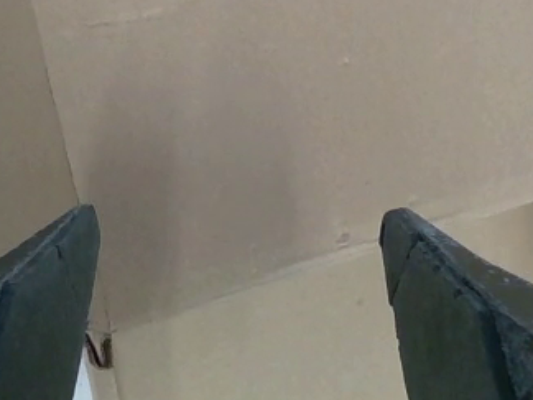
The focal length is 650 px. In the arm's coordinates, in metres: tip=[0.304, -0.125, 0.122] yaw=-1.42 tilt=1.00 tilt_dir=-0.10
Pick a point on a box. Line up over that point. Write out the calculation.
Box: at (247, 0)
Going straight down, the gripper lands at: (189, 217)
Offset right in the image ≈ 0.026 m
Offset up in the image ≈ 0.076 m
Image right, in the arm's axes = (cos(yaw), sin(yaw)) = (cos(-1.42), sin(-1.42)) = (0.150, -0.989)
Image up, in the arm's axes = (-sin(yaw), cos(yaw)) = (0.989, 0.150)
Move = offset right × image right + offset up × image up = 0.026 × (0.150, -0.989) + 0.076 × (0.989, 0.150) = (0.079, -0.014) m
Target = tip + move = (0.304, -0.125) + (0.079, -0.014) = (0.383, -0.139) m
Length of the move = √(0.079² + (-0.014)²) = 0.080 m
Lined up already (within 0.02 m)? 0.080 ≥ 0.02, so no
